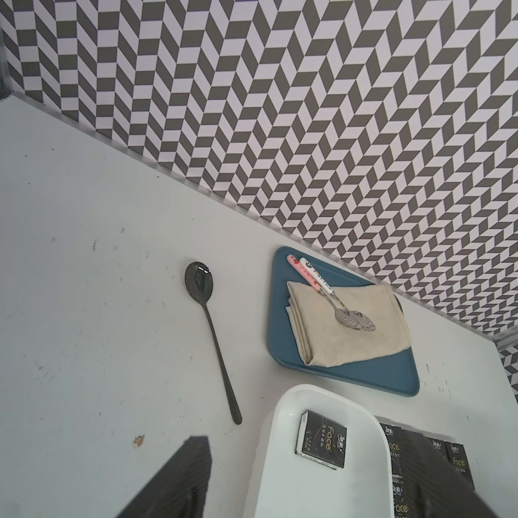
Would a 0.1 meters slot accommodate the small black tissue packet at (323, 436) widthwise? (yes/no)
yes
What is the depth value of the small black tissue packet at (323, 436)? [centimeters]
37.2
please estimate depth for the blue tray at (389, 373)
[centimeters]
52.6
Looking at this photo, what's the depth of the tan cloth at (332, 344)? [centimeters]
46.6
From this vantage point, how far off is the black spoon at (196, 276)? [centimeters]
41.8
